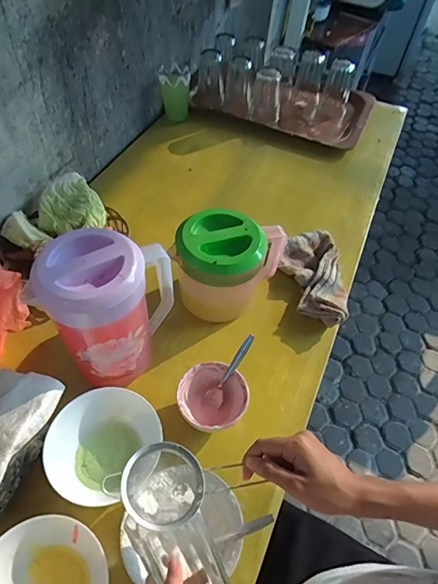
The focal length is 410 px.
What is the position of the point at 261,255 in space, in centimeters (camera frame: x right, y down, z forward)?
(6.7, -5.8, 65.1)

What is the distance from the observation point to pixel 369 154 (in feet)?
3.343

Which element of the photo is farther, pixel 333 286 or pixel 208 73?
pixel 208 73

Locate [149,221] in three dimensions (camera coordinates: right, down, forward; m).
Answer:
(-0.142, -0.143, 0.843)

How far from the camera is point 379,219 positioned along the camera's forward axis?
77.80 inches

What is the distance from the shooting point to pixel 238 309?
702 mm

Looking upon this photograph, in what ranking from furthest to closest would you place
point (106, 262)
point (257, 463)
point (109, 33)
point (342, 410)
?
point (342, 410) > point (109, 33) > point (106, 262) > point (257, 463)

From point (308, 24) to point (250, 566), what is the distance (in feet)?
5.498

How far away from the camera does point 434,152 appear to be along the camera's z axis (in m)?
2.444

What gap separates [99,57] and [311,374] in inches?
28.32

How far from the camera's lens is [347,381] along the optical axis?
4.898ft

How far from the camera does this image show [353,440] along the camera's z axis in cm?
137.0

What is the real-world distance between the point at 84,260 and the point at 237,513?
0.355 metres

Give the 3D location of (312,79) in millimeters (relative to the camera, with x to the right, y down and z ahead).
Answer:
(254, -575, 1119)

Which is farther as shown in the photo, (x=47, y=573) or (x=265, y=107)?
(x=265, y=107)

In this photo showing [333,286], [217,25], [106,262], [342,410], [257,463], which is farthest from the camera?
[342,410]

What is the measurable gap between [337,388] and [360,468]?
0.876ft

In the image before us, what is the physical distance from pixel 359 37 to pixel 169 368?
6.502 ft

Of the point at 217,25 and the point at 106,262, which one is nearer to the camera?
the point at 106,262

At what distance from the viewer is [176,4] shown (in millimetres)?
1004

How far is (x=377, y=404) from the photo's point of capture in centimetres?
145.0

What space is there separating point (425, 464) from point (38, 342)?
127.6 cm

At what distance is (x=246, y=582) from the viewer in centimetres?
47.9
